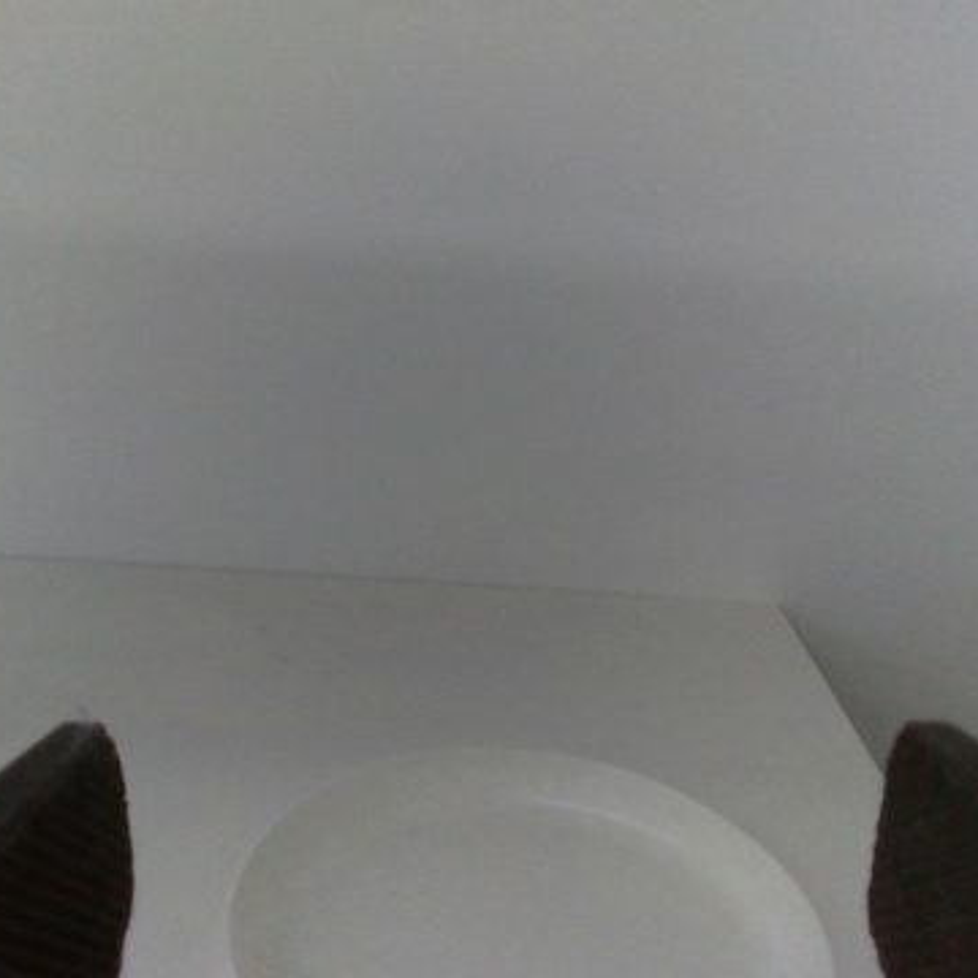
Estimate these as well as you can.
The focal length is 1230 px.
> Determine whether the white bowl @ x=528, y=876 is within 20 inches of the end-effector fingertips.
Yes.
